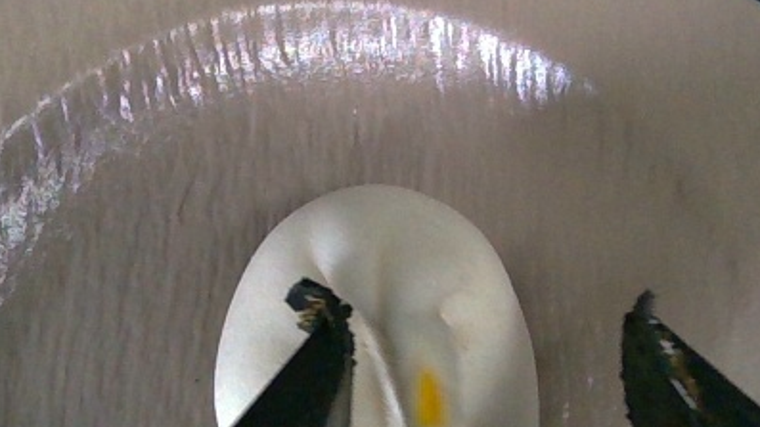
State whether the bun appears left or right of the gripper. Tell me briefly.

From what I can see, left.

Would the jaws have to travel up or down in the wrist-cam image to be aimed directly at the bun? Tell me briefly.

The gripper should go down.

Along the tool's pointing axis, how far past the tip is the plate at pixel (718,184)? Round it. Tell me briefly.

Around 0.03m forward.

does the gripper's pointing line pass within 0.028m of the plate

no

